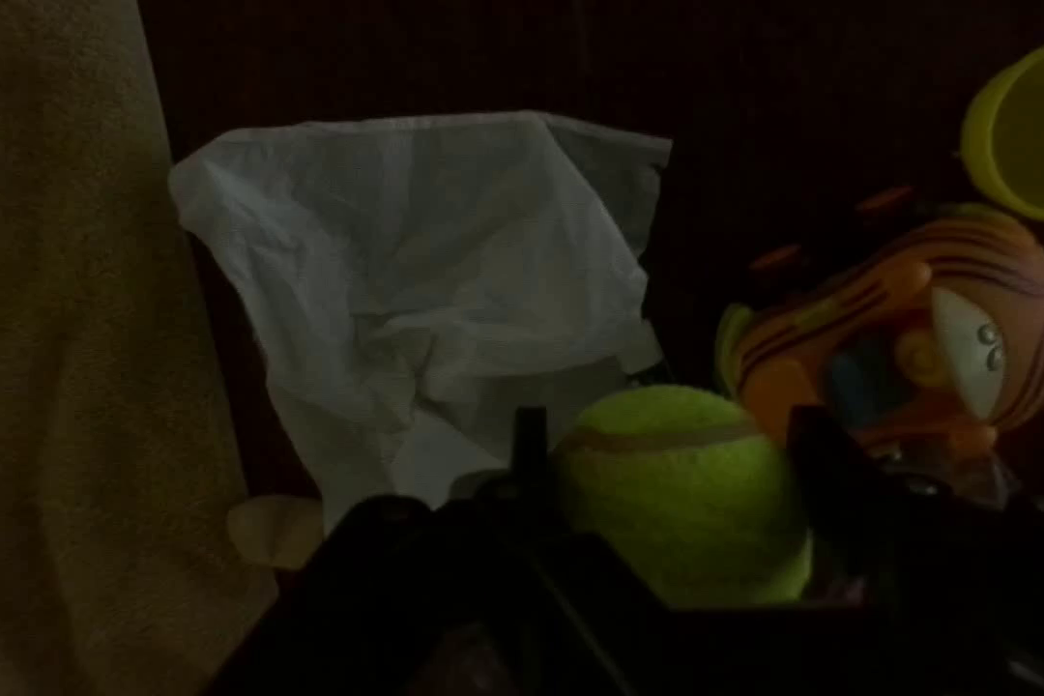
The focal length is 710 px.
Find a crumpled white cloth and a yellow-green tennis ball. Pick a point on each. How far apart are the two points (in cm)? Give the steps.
Crumpled white cloth: pixel (443, 262), depth ≈ 28.7 cm
Yellow-green tennis ball: pixel (679, 498), depth ≈ 14.0 cm
Offset across the image ≈ 9.4 cm
Depth offset = 28.7 - 14.0 = 14.7 cm
Distance = sqrt(offset across the image^2 + depth offset^2) = sqrt(9.4^2 + 14.7^2) = 17.4 cm
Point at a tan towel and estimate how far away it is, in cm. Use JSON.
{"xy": [46, 337], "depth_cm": 30.4}
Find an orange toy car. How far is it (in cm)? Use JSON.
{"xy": [906, 333], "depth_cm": 23.5}
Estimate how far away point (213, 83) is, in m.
0.285
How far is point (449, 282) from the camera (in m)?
0.284
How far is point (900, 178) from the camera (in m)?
0.275
